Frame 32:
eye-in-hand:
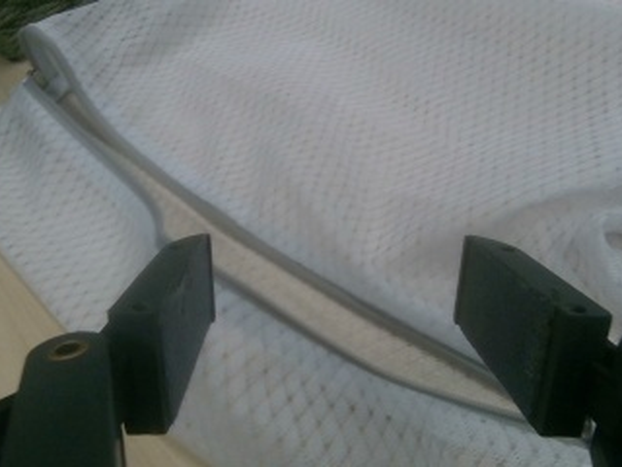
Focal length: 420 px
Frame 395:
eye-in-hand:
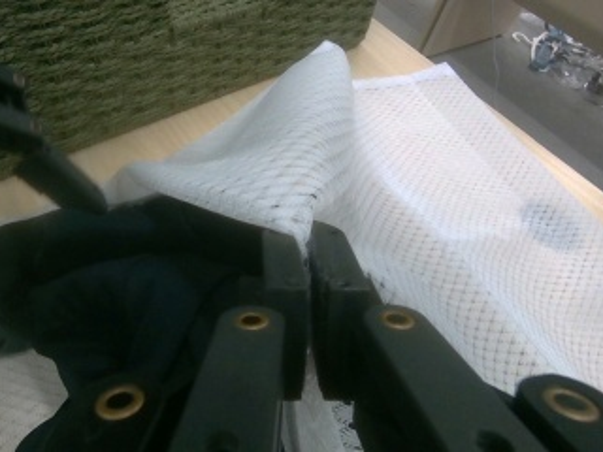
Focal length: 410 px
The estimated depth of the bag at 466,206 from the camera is 32.1 centimeters.
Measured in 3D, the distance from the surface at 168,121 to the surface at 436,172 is 21.7 centimeters.
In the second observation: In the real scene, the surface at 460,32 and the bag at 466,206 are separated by 95.0 centimeters, point to point.
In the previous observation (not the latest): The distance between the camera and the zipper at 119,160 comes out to 21.7 centimeters.
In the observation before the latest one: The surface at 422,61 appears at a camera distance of 25.4 centimeters.
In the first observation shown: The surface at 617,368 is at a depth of 6.5 centimeters.
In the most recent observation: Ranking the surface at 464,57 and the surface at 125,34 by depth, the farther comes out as the surface at 464,57.
